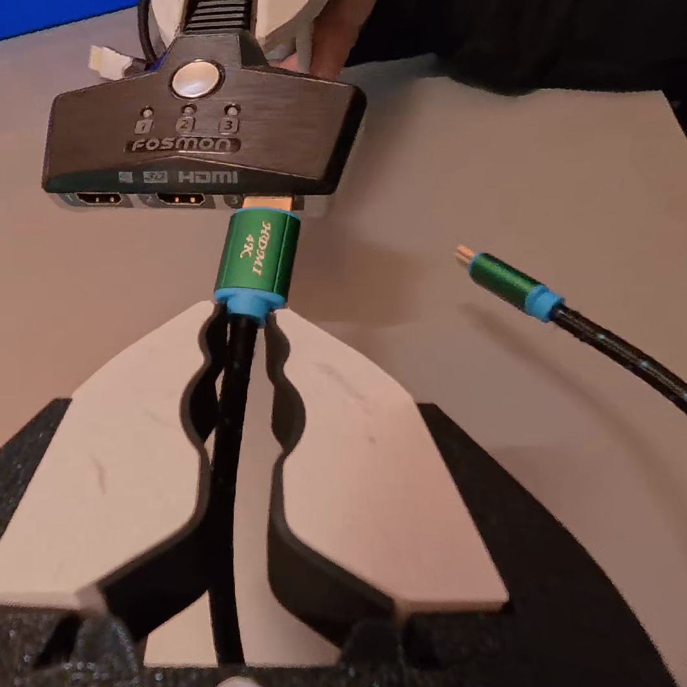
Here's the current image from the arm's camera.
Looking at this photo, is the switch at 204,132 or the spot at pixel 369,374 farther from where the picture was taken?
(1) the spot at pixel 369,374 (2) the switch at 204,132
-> (2)
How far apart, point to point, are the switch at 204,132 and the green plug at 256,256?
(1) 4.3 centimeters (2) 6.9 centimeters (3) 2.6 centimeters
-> (1)
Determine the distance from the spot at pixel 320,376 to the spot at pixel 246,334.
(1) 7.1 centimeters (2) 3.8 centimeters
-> (2)
